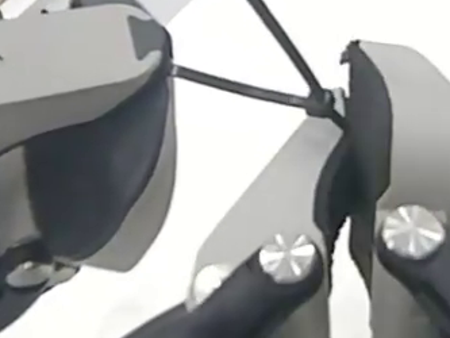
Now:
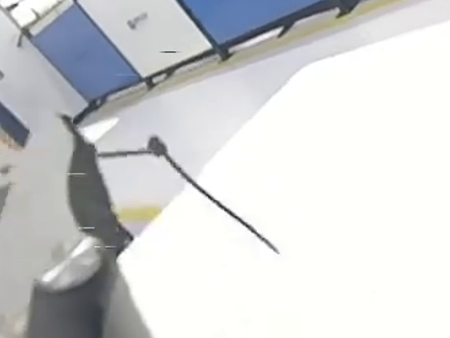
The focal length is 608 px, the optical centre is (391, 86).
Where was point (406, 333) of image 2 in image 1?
hidden
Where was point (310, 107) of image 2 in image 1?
out of view
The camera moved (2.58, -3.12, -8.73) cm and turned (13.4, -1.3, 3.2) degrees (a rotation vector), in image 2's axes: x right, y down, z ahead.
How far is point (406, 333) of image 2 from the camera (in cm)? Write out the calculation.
In image 1: hidden, so can't triangulate
Estimated depth ≈ 34.0 cm
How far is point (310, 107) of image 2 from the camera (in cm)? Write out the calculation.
In image 1: out of view, so can't triangulate
Estimated depth ≈ 68.2 cm
